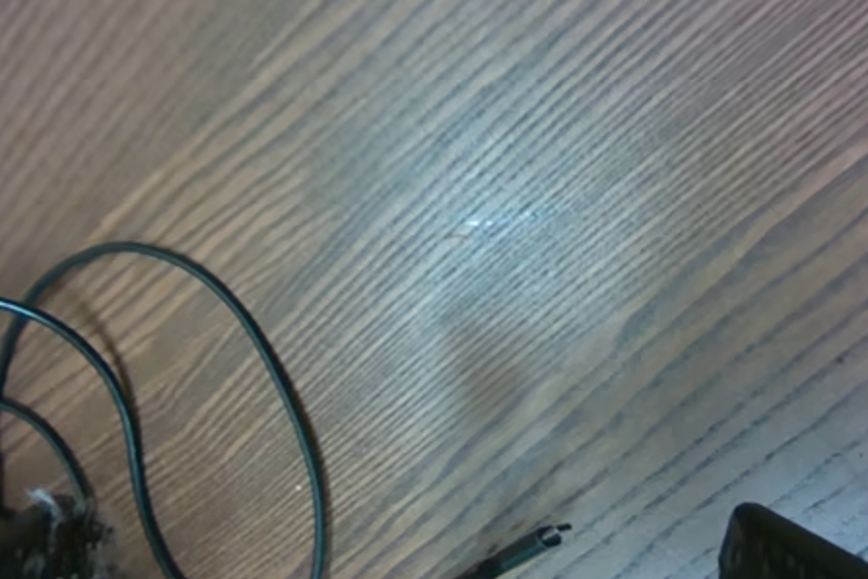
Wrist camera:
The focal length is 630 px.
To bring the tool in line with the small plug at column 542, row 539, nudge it right.
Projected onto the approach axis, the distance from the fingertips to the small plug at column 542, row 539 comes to 10.0 centimeters.
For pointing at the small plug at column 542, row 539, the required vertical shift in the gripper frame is down.
